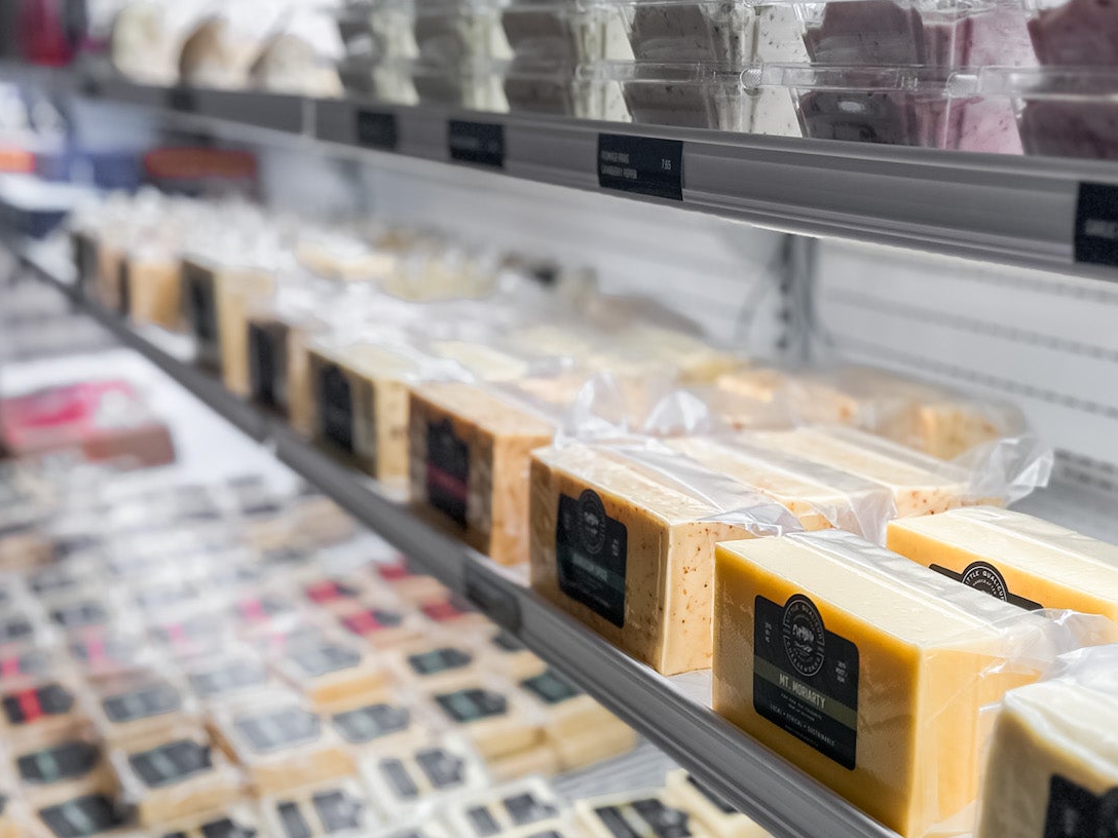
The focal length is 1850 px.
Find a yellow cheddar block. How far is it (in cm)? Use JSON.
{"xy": [869, 672], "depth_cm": 66.4}
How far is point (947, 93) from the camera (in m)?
0.697
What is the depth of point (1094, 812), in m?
0.567
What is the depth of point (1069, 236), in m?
0.581
